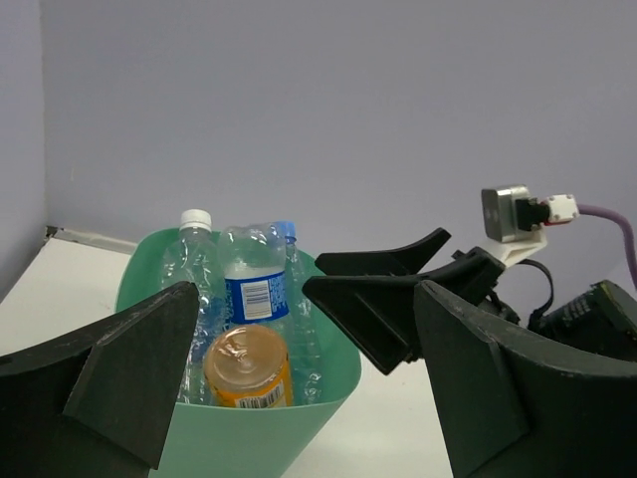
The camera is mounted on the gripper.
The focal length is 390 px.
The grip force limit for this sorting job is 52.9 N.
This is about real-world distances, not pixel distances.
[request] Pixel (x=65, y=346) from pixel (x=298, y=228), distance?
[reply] around 674 millimeters
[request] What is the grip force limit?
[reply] The grip force limit is 52.9 N.
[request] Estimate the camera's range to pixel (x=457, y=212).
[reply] around 772 millimeters
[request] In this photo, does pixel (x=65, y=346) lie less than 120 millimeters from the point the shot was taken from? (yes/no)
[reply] yes
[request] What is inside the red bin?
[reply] The bin is green, not red, and it holds plastic bottles and an orange-brown container.
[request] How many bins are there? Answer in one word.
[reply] One
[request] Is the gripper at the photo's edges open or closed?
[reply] The gripper is open, with its fingers wide apart.
